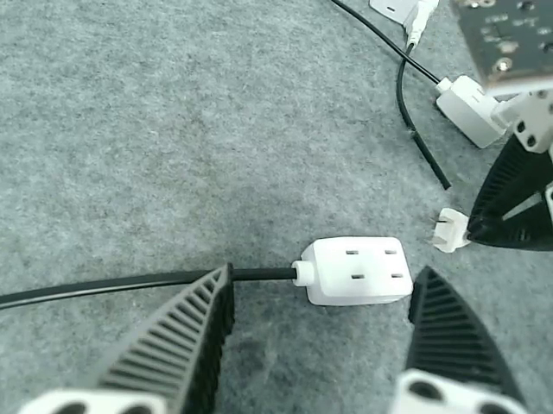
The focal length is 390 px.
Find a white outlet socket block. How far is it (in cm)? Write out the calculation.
Location: (342, 271)
Edge pixels: (350, 237), (354, 304)
Size in pixels = sqrt((354 - 350)^2 + (304 - 237)^2) = 67 px
Real size ≈ 3.1 cm
Depth = focal length * real size / size in pixels = 390 * 3.1 / 67 = 18.0 cm
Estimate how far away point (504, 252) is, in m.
0.24
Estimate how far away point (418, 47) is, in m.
0.32
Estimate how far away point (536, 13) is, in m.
0.11
